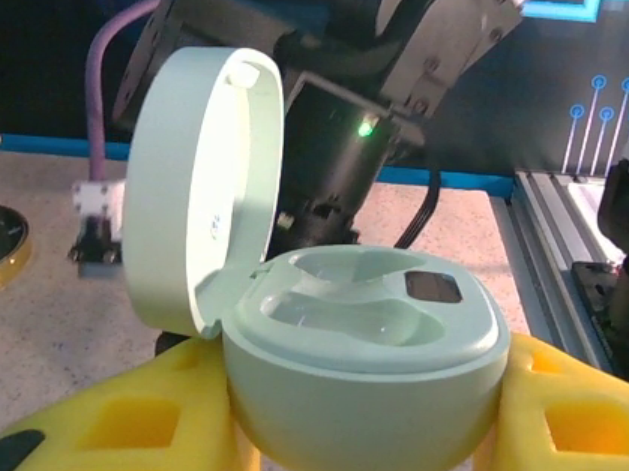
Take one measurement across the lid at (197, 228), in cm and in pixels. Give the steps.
True size ≈ 3.8 cm
Endpoints: (187, 333), (215, 48)
Size in pixels = √((215 − 187)² + (333 − 48)²) = 286 px
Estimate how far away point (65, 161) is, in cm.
70.4
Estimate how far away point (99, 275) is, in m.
0.282
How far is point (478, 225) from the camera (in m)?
0.621
